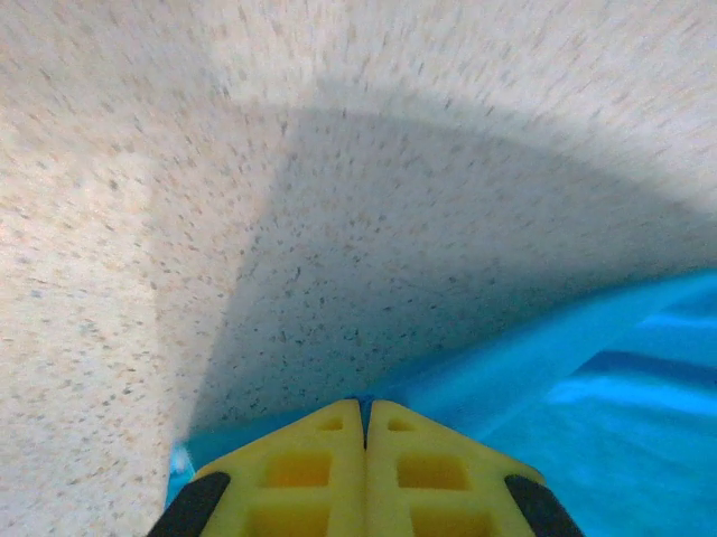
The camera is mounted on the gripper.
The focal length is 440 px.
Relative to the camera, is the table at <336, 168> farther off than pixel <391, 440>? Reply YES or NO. YES
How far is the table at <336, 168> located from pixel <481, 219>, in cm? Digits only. 8.5
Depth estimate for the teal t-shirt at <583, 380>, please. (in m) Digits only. 0.240
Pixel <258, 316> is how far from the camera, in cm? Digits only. 23.5
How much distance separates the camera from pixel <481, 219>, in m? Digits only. 0.244
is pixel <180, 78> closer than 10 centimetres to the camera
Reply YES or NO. NO
